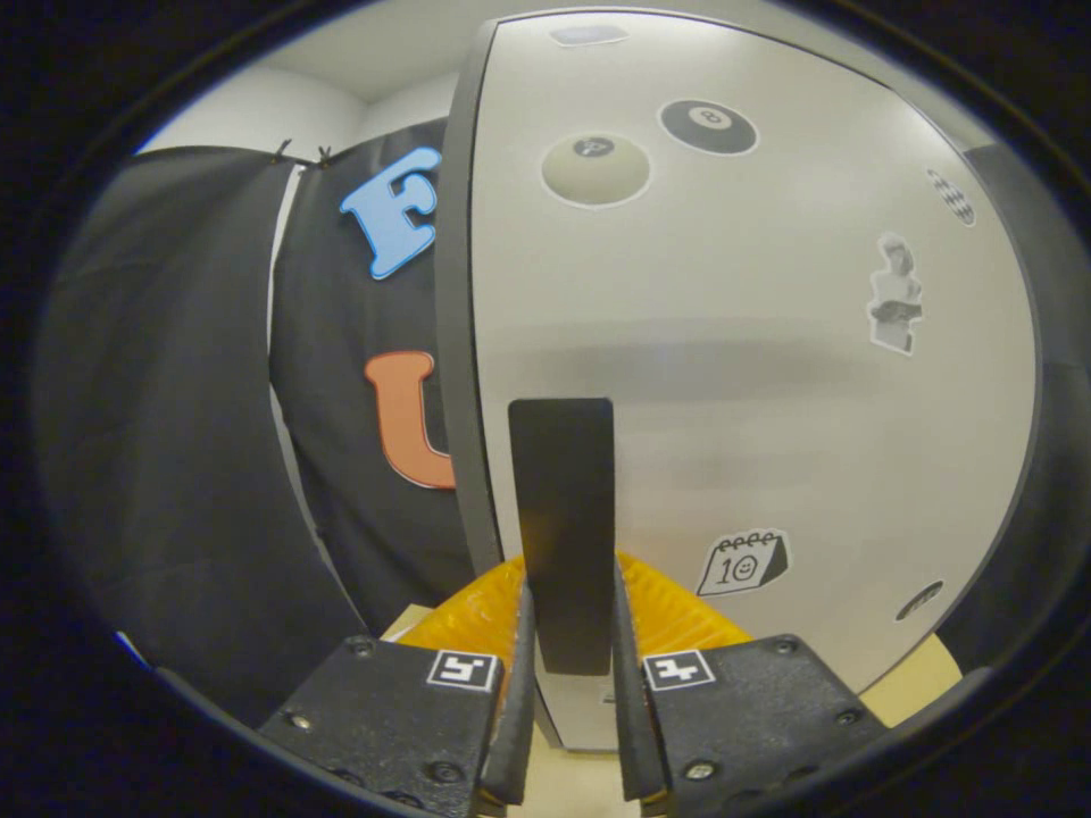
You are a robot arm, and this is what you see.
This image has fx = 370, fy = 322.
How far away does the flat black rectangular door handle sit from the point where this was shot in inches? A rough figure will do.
The distance between the camera and the flat black rectangular door handle comes out to 4 in.
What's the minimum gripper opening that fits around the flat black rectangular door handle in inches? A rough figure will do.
Side to side, the width of the flat black rectangular door handle is about 1 in.
